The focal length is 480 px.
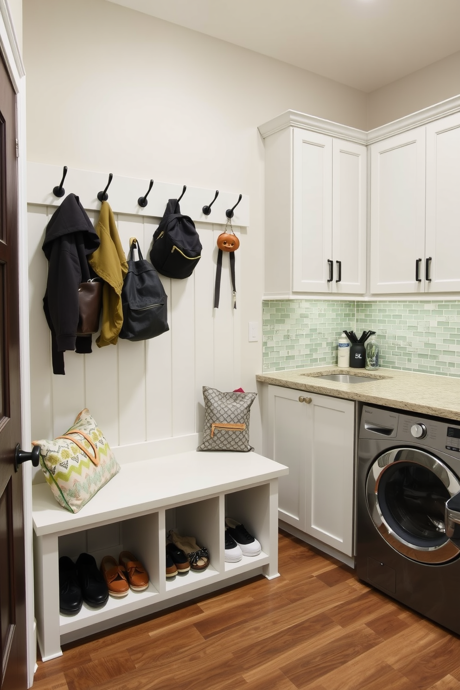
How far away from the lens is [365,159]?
9.48 ft

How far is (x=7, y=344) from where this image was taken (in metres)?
1.28

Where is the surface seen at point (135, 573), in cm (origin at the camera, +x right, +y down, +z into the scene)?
(-41, 100, 209)

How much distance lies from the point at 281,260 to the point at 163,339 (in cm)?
81

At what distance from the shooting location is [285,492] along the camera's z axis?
2.74 m

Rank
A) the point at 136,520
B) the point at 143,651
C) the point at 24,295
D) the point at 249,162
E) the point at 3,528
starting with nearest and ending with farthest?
the point at 3,528 → the point at 24,295 → the point at 143,651 → the point at 136,520 → the point at 249,162

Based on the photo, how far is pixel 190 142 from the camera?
2533 mm

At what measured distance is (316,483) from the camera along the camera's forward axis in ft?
8.27

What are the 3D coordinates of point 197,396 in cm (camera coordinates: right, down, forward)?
(-18, 28, 260)

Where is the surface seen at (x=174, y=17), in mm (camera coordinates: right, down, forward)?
(-280, -1640, 2400)

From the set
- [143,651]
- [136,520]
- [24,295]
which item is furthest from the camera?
[136,520]

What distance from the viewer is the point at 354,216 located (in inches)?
112

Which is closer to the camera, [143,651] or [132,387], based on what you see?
[143,651]

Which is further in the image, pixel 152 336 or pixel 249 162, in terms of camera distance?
pixel 249 162

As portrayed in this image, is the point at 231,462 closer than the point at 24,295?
No

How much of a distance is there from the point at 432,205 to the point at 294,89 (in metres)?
1.12

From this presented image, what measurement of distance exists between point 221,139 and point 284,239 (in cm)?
65

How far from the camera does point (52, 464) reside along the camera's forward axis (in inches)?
71.4

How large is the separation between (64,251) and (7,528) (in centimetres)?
113

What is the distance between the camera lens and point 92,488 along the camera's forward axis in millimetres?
1938

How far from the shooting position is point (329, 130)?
2.70 m

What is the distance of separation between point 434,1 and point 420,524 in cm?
243

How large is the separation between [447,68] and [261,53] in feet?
3.52
